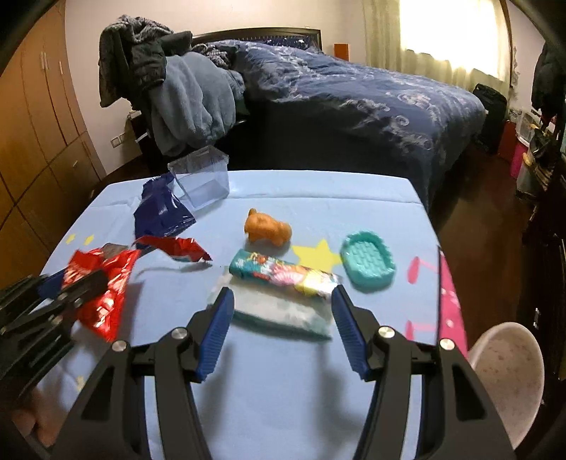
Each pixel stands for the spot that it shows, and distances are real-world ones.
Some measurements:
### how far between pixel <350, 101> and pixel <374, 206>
0.355 m

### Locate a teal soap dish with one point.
<368, 262>

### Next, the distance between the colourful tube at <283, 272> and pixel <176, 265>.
0.112 m

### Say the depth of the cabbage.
not in frame

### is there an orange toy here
yep

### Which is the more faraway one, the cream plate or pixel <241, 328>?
no cream plate visible

